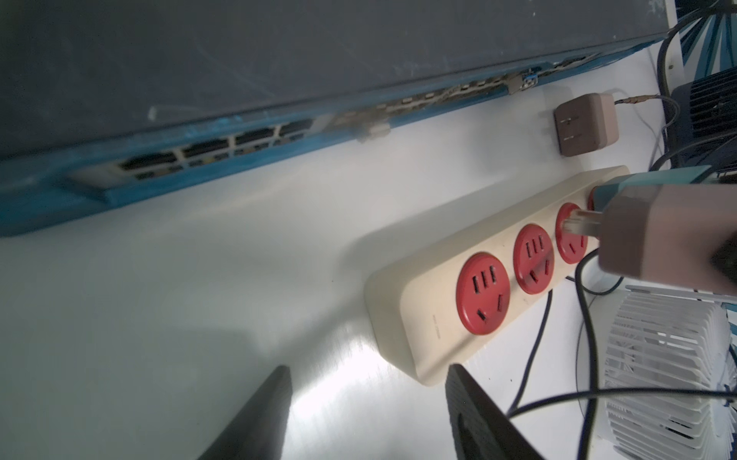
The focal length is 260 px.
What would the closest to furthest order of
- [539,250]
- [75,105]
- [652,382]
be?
[75,105], [539,250], [652,382]

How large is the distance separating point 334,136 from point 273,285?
0.07 m

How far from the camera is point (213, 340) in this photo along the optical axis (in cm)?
9.7

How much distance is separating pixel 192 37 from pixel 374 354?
0.423 feet

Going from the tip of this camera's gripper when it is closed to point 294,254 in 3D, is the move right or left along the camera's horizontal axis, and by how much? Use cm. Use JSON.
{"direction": "left", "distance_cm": 3.2}

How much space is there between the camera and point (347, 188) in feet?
0.41

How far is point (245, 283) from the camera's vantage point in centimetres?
10.2

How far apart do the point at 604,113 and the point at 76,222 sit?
0.31 metres

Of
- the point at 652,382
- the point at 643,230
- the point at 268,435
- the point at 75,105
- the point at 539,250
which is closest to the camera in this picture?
the point at 75,105

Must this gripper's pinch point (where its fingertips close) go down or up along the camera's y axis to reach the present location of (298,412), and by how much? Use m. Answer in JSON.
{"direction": "down", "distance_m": 0.023}

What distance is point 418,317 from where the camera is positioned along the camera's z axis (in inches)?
4.20

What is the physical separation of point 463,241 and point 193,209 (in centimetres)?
12.4

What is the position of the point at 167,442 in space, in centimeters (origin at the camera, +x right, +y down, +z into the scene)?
(-6.9, 6.9, 8.9)

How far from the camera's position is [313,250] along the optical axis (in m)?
0.12

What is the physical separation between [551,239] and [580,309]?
0.12m

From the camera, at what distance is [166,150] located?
2.59 inches

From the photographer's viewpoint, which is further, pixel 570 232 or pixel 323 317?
pixel 570 232

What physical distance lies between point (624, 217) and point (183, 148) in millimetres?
168

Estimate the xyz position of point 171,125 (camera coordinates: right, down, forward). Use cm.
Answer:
(-4.4, -2.2, 5.8)

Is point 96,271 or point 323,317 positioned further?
point 323,317

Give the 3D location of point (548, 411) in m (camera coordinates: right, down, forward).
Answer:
(0.138, 0.131, 0.197)

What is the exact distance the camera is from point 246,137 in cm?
8.0

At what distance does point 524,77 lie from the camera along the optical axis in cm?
14.0

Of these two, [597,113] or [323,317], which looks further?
[597,113]

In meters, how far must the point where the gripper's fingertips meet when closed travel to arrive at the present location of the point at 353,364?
0.03

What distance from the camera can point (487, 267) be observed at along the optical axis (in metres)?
0.12

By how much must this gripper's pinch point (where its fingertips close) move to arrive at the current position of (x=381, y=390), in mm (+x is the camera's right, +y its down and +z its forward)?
(7, 25, 34)
